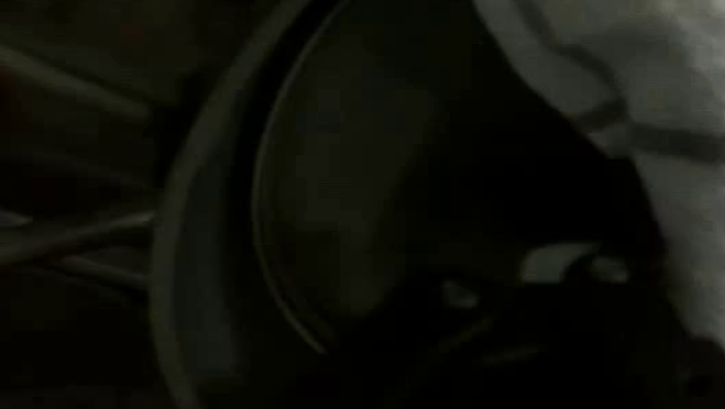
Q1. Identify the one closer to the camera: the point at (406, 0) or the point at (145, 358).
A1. The point at (406, 0)

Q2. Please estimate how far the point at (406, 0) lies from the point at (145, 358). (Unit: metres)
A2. 0.176 metres

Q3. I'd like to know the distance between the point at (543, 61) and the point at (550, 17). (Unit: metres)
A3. 0.009 metres

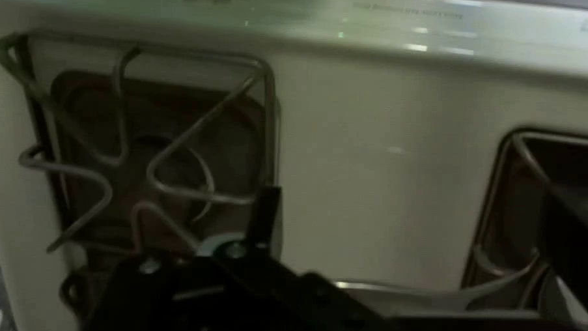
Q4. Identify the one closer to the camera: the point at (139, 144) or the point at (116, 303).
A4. The point at (116, 303)

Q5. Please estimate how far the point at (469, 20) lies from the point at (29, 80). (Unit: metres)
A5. 0.339 metres

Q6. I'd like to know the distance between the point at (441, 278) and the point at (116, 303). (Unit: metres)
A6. 0.355 metres

